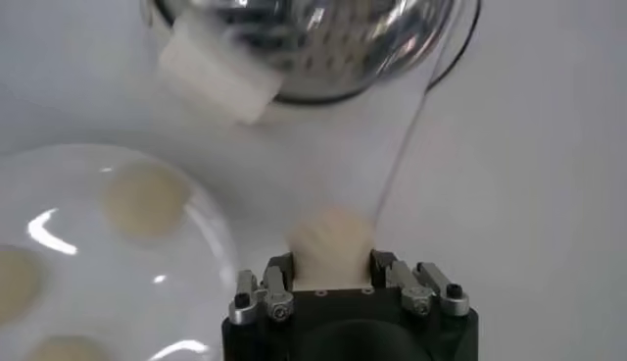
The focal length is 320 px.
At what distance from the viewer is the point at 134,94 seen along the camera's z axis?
38.7cm

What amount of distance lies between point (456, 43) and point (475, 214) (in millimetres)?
340

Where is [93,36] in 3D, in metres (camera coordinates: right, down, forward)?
(-0.255, -0.171, 0.366)

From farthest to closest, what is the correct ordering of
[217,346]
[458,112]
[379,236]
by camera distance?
[458,112] > [379,236] > [217,346]

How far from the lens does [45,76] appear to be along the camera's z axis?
34.6cm

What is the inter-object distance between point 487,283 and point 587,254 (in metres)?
0.367

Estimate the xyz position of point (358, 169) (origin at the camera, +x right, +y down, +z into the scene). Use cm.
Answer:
(7.0, -2.9, 54.0)

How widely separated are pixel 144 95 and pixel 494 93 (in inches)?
25.64

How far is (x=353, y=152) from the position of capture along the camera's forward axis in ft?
1.756

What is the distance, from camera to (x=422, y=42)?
12.31 inches

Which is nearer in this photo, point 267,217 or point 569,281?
point 267,217

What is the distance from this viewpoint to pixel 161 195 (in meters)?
0.391

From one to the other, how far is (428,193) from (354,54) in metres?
0.346

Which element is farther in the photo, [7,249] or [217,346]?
[217,346]

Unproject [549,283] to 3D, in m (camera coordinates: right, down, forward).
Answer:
(0.564, 0.235, 0.772)

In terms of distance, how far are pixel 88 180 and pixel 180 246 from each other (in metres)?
0.128

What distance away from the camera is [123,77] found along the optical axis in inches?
15.00

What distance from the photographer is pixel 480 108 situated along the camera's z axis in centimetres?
65.5

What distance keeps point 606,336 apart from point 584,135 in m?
0.557

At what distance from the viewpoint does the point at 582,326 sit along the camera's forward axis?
83.1 centimetres

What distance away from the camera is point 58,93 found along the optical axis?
1.153 feet

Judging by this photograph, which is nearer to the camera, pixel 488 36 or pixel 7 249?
pixel 7 249

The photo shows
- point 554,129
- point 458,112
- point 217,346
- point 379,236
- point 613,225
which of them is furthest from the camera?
point 613,225
